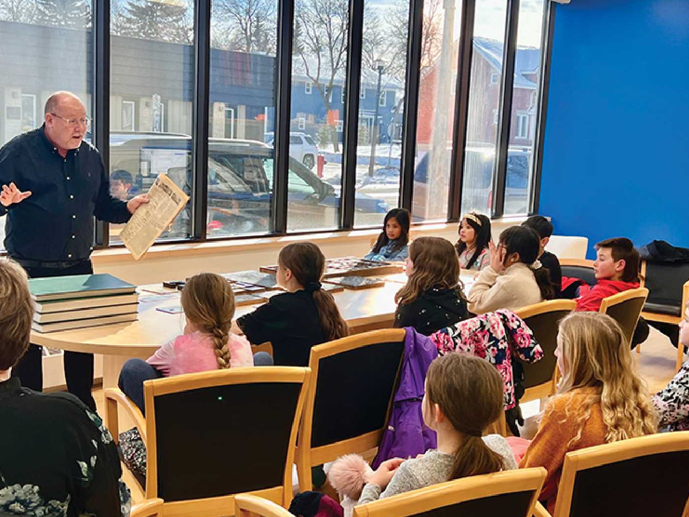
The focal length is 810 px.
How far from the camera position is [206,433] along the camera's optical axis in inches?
92.5

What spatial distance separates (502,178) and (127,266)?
5.00 m

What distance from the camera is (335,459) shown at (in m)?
2.92

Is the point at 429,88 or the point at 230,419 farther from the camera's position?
the point at 429,88

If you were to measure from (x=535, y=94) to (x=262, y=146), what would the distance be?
420cm

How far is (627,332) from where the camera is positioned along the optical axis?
13.5 ft

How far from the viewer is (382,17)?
24.7 feet

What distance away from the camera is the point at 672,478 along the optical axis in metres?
1.99

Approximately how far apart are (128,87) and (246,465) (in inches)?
155

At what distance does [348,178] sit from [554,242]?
1943 mm

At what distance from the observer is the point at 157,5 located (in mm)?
5836

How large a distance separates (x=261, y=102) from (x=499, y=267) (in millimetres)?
3202

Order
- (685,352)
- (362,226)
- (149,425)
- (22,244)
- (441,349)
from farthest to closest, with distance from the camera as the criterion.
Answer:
(362,226)
(685,352)
(22,244)
(441,349)
(149,425)

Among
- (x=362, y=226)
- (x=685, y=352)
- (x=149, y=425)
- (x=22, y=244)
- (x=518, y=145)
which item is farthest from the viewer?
(x=518, y=145)

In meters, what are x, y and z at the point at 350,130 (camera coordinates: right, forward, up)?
(0.05, 7.41, 1.17)

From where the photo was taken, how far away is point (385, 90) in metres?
7.70

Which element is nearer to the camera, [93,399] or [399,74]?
[93,399]

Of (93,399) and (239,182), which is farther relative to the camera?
(239,182)

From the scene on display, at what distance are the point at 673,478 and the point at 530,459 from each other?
0.43 m

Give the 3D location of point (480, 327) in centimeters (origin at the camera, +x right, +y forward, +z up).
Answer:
(51, 306, -26)

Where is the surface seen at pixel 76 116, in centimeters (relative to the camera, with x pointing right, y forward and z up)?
(-133, 402, 70)

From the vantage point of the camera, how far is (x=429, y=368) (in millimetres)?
2028

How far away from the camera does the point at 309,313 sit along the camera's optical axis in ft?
10.7
